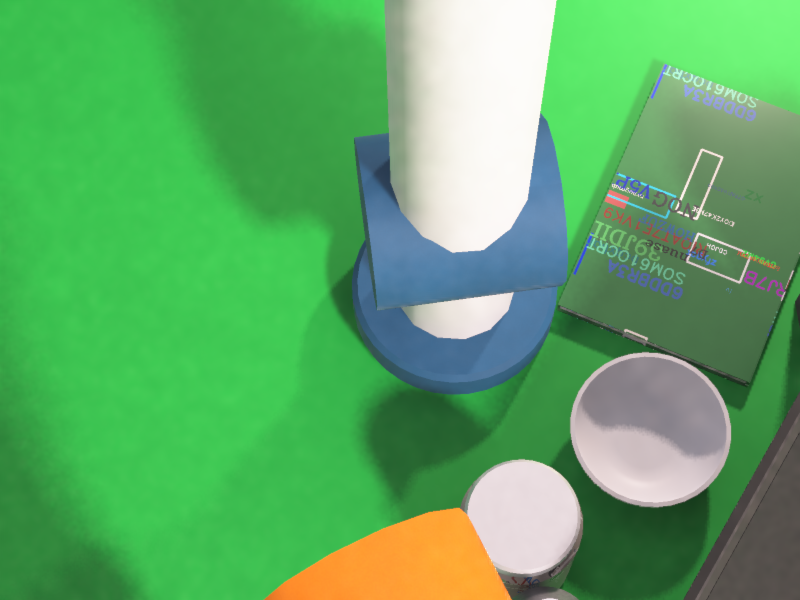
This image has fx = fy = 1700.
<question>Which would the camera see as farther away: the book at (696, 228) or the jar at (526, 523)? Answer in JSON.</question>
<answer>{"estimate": "book"}</answer>
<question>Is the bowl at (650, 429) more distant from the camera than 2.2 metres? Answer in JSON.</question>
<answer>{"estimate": false}</answer>
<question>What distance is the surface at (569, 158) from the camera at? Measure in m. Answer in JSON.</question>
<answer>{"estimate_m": 1.232}</answer>
